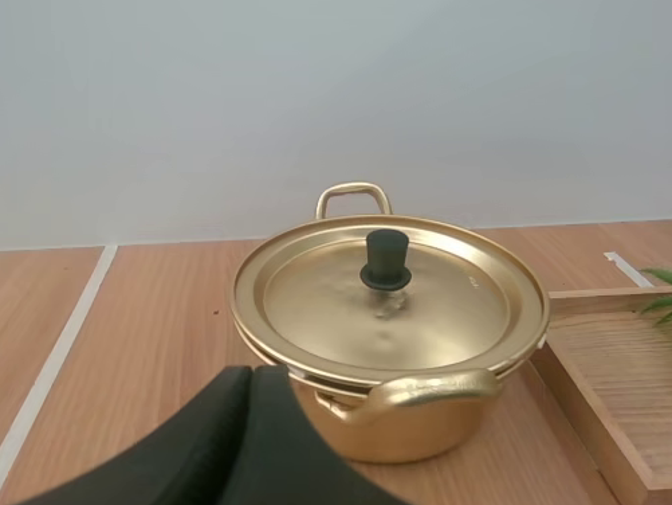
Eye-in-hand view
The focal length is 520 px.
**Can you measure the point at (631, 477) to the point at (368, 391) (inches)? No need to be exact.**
5

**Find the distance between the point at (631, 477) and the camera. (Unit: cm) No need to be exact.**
24

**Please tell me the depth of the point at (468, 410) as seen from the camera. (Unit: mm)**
240

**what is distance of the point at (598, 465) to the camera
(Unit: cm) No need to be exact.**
27

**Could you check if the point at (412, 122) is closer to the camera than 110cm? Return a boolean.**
true

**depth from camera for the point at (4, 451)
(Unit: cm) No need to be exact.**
27

